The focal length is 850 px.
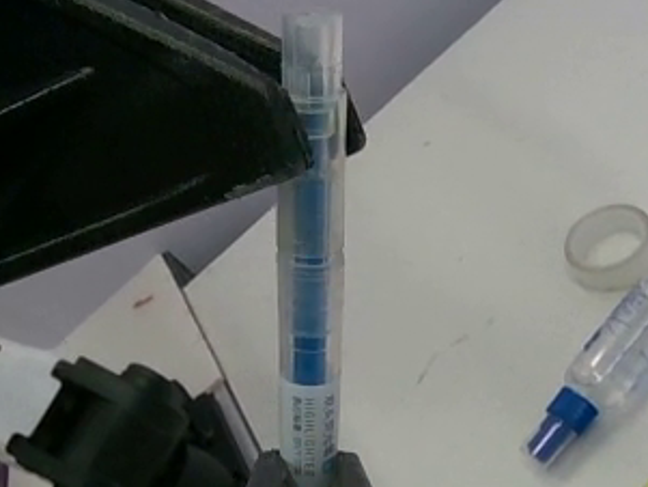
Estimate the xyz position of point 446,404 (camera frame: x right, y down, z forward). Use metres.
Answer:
(0.073, 0.096, 0.499)

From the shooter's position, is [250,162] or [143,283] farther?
[143,283]

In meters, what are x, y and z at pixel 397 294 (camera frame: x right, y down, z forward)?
(0.050, 0.036, 0.581)

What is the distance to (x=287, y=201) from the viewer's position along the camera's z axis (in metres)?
0.12

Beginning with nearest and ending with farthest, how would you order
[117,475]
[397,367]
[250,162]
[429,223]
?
[250,162]
[117,475]
[397,367]
[429,223]

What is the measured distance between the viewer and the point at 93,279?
0.76m

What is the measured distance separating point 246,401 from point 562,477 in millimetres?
250

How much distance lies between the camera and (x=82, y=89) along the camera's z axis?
5.07 inches

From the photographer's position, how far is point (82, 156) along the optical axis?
0.436 ft

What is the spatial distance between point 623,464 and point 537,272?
14.4 centimetres

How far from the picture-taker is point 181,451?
0.48 metres

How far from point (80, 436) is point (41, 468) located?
0.084 ft

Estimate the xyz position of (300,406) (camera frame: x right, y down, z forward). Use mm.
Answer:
(-4, 25, 129)

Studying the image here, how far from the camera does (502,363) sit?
495 millimetres

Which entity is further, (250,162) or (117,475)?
(117,475)

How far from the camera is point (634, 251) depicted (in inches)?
19.32

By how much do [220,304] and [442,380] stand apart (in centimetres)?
24.0

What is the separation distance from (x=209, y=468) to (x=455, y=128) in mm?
319

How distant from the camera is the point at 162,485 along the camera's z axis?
0.47 m

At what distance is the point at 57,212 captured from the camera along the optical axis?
0.14m

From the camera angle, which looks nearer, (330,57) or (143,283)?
(330,57)

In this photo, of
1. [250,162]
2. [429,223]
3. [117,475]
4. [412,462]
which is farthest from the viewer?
[429,223]
